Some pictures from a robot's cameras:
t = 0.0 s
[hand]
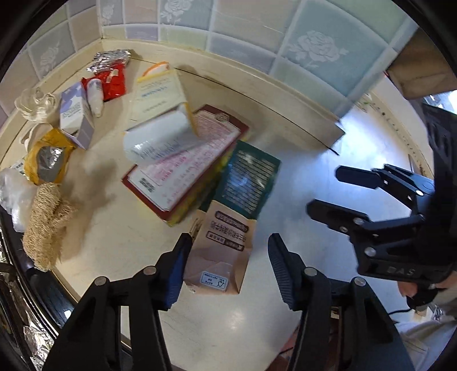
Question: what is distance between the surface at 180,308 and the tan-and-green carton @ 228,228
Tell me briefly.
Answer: ~89 mm

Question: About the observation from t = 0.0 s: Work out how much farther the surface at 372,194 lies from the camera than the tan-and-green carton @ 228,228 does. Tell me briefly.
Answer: Roughly 98 mm.

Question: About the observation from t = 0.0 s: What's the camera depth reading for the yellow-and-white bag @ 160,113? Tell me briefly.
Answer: Its depth is about 108 mm.

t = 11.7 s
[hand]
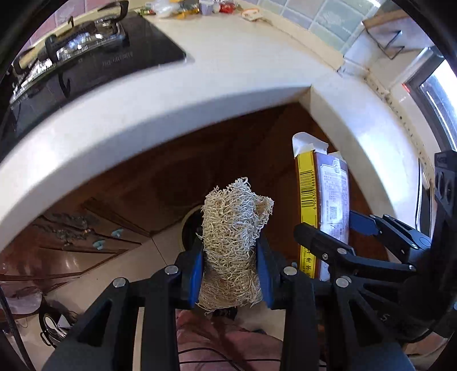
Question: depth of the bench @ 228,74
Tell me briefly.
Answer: Looks like 133 mm.

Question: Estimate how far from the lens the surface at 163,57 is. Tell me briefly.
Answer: I'd estimate 122 mm.

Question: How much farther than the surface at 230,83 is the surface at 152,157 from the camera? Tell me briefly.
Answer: By about 69 mm.

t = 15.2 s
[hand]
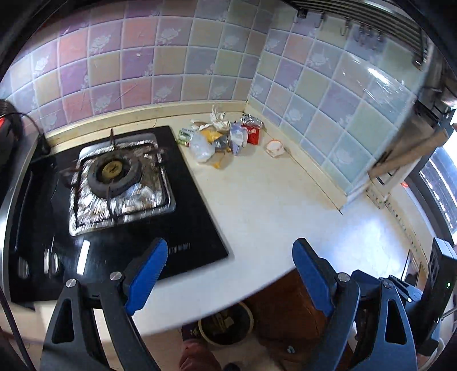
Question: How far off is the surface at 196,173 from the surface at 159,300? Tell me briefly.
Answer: Just about 268 mm.

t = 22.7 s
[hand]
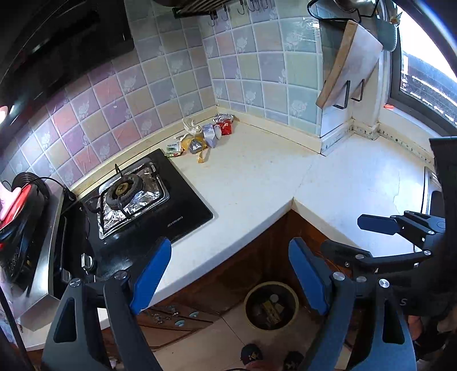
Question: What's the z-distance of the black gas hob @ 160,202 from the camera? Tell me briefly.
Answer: Approximately 390 mm.

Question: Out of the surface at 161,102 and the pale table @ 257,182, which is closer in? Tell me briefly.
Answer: The pale table @ 257,182 is closer to the camera.

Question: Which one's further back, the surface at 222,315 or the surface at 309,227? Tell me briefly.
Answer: The surface at 222,315 is deeper.

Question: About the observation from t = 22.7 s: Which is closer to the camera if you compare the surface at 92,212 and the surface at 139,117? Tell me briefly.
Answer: I'd say the surface at 92,212.

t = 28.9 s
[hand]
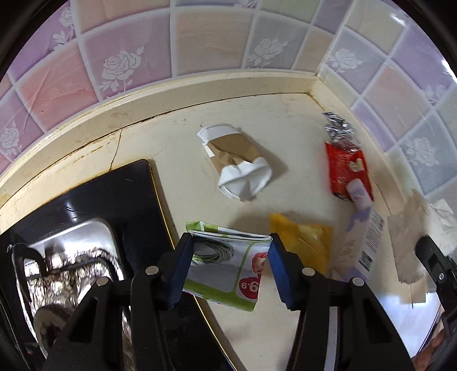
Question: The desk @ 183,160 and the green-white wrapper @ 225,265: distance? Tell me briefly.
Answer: ~125 mm

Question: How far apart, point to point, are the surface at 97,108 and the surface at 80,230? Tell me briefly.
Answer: 136 mm

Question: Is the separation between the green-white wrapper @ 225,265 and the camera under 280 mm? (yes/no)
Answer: Yes.

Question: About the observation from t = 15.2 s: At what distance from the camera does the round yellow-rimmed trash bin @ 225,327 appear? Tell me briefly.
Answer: Roughly 708 mm from the viewpoint.

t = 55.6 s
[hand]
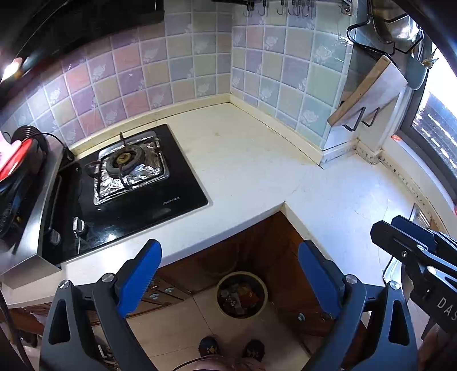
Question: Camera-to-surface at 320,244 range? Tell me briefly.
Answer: About 309 mm from the camera.

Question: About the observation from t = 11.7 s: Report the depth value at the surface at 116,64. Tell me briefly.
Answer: It's about 107 mm away.

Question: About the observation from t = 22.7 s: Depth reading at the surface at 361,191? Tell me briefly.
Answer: Depth: 315 mm.

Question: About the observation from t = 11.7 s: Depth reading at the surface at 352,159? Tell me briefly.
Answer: About 193 mm from the camera.

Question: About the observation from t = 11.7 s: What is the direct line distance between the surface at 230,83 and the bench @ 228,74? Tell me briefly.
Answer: roughly 11 mm

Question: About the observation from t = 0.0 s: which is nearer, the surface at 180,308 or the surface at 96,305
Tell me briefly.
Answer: Should be the surface at 96,305.

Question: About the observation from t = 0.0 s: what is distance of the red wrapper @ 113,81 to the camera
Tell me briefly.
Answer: Somewhere near 186 mm.

